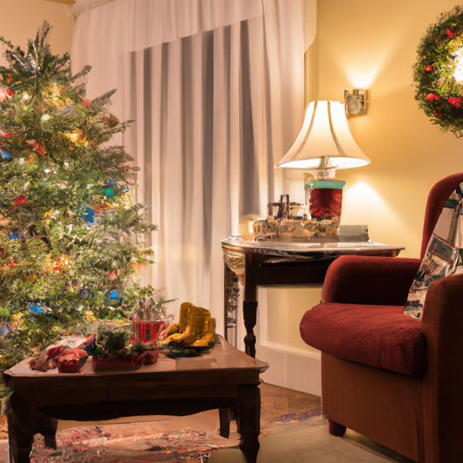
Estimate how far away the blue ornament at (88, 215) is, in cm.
216.0
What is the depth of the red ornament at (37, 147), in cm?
204.9
